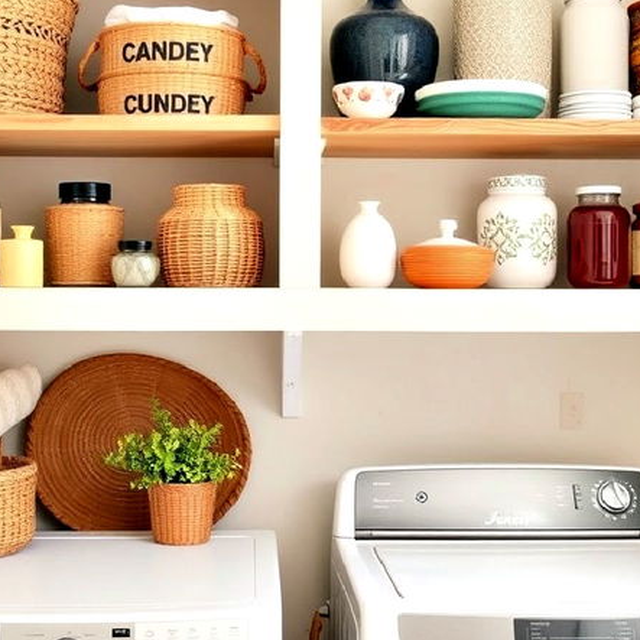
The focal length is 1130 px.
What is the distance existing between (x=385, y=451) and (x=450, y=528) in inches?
10.2

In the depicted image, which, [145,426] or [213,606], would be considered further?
[145,426]

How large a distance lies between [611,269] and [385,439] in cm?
59

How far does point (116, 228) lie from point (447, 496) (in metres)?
0.82

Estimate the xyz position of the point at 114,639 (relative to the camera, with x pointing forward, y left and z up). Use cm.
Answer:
(170, 31, -48)

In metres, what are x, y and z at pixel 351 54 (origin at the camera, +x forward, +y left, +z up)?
(2.13, -0.06, 0.50)

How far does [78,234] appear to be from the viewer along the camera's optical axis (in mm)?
2083

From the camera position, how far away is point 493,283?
2.18 m

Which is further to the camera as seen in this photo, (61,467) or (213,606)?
(61,467)

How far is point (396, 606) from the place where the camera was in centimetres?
176

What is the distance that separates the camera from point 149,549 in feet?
6.93

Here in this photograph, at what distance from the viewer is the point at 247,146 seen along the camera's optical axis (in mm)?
2181

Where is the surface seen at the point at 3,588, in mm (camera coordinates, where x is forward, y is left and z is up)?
(1843, 517, -439)

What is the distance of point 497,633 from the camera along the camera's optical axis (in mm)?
1733

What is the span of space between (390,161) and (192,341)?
0.56m

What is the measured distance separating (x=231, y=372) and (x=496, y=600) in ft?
2.70

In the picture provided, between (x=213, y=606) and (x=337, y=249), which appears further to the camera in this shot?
(x=337, y=249)

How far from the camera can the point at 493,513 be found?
2.21 m

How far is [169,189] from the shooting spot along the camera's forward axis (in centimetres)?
235

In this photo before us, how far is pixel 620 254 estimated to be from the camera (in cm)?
218

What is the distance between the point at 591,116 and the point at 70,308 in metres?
1.03
